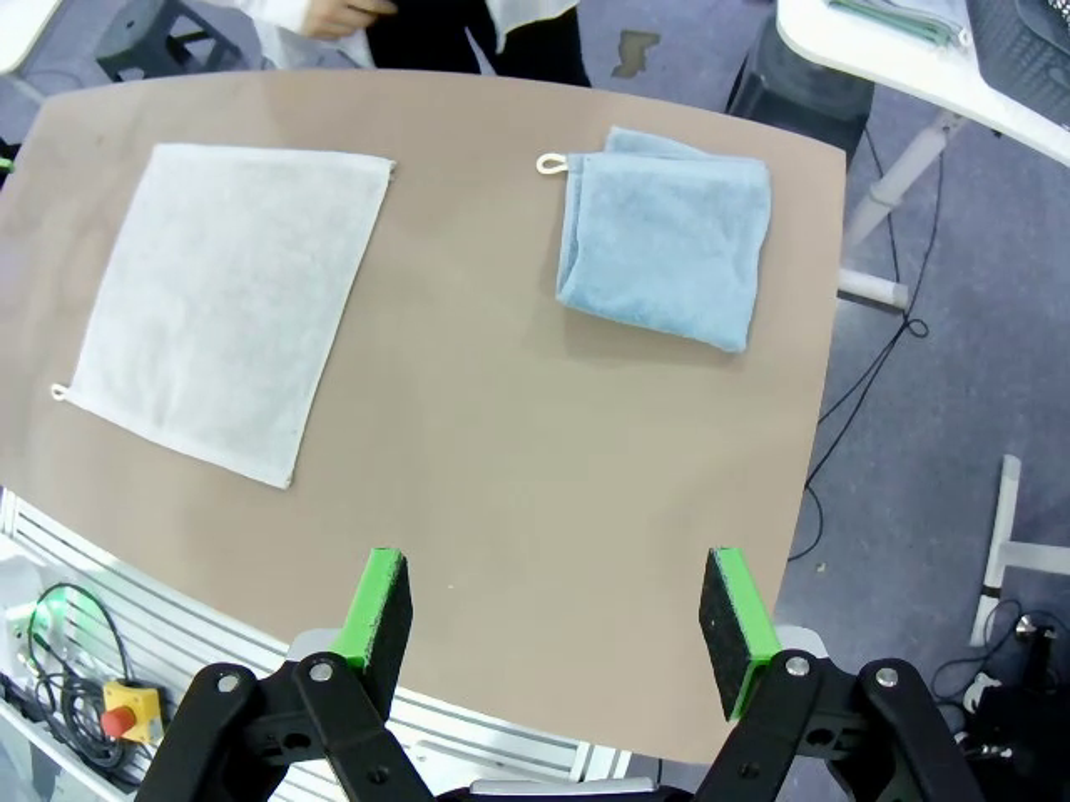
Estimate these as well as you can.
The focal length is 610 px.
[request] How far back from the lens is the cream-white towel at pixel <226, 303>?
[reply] Roughly 56.3 centimetres from the viewpoint.
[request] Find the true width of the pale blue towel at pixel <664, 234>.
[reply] 17.6 centimetres
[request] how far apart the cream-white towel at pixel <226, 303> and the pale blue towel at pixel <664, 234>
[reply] Around 43.8 centimetres.
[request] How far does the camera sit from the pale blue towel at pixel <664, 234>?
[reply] The pale blue towel at pixel <664, 234> sits about 49.9 centimetres away.
